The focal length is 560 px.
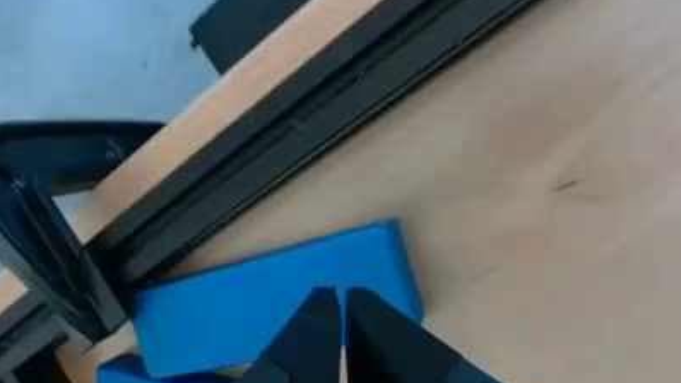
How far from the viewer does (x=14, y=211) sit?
0.513ft

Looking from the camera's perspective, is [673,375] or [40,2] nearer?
[673,375]

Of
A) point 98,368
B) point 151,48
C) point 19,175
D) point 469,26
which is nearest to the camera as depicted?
point 469,26

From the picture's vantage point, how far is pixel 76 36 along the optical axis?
1.19 meters

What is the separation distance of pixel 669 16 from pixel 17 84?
1412mm

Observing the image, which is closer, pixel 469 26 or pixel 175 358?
pixel 469 26

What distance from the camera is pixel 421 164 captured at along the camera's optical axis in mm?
155

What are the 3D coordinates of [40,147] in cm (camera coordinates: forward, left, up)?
(17.7, 10.1, 1.5)

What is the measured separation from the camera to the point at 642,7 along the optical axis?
0.14 m

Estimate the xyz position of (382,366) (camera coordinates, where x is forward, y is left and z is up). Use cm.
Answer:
(7.6, -0.6, -2.4)

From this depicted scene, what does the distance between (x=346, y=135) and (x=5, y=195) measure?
0.10 metres

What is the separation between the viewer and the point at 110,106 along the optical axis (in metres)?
1.18

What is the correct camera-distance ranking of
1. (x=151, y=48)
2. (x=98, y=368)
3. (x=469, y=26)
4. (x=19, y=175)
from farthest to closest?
(x=151, y=48) > (x=98, y=368) > (x=19, y=175) > (x=469, y=26)

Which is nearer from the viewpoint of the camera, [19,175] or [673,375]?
[673,375]

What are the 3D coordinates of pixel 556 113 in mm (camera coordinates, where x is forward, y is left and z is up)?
(144, -52, 19)

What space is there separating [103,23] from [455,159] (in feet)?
3.94

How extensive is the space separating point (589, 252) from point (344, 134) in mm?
68

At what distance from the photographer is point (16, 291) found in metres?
0.19

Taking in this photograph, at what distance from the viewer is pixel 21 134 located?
175 mm

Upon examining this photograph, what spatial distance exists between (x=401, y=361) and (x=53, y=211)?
0.439 feet

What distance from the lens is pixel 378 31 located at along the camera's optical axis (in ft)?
0.45

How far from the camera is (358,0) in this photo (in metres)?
0.15

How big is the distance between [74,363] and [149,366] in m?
0.05
